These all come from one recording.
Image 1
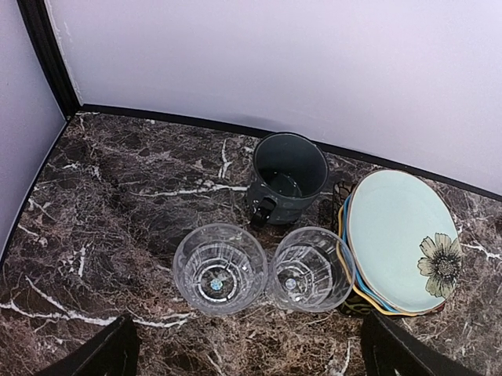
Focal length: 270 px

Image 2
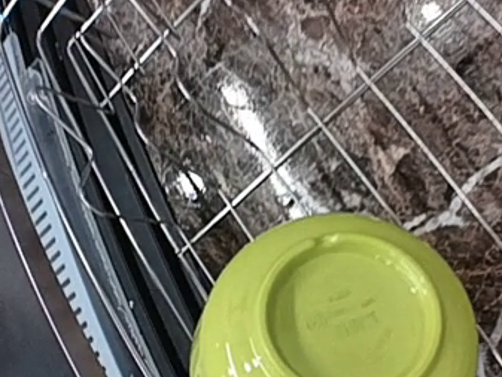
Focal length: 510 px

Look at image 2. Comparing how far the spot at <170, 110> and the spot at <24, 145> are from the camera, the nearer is the spot at <170, 110>.
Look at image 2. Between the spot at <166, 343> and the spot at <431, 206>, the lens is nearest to the spot at <431, 206>.
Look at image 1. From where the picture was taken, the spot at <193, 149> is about 15.6 inches away.
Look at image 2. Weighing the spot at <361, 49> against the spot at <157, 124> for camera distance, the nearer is the spot at <361, 49>.
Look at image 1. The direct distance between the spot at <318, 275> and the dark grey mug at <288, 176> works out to 5.7 inches.
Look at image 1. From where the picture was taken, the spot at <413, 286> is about 10.7 inches away.
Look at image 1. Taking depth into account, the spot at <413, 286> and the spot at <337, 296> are 4.7 inches apart.
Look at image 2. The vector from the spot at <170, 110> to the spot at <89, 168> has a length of 2.9 inches.
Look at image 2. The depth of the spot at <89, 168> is 13.3 inches.
